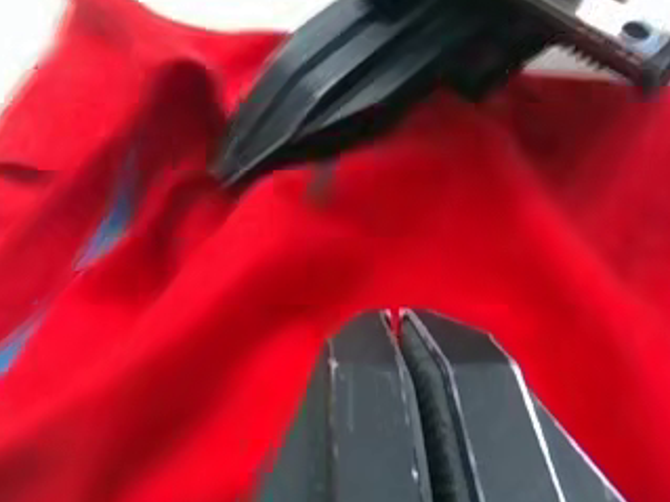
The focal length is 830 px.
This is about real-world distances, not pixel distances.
Between point [517, 278] and point [467, 74], the distance is 5.6 cm.
Straight-line distance, point [559, 206] to point [307, 169]: 6.2 cm.
The 3D distance between point [503, 22] and point [135, 265] comes to 11.0 cm.
In camera coordinates, point [517, 278] has a depth of 18.5 cm.
From the lens, point [467, 74] is about 20.9 cm away.
